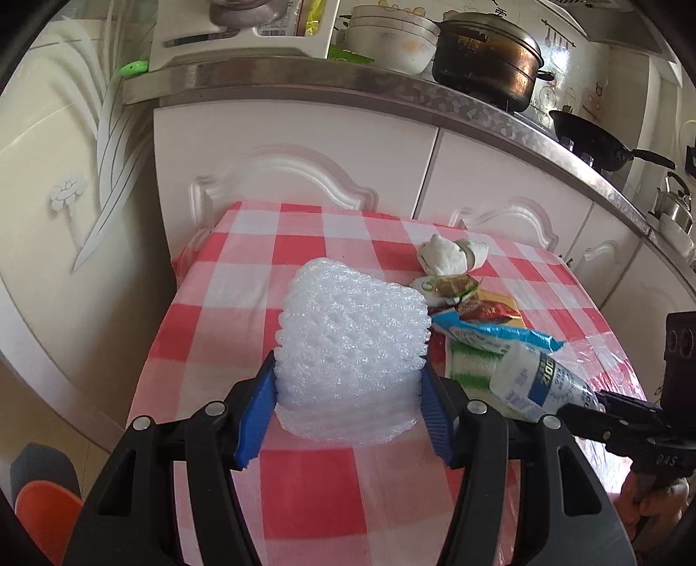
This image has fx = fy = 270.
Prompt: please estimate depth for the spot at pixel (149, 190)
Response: The depth is 15.1 inches.

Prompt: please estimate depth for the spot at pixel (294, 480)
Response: The depth is 4.7 inches.

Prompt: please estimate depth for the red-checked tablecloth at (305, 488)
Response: The depth is 4.6 inches.

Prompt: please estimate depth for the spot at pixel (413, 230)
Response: The depth is 14.1 inches.

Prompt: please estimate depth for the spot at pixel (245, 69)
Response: The depth is 8.5 inches.

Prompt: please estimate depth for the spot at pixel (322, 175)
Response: The depth is 13.4 inches.

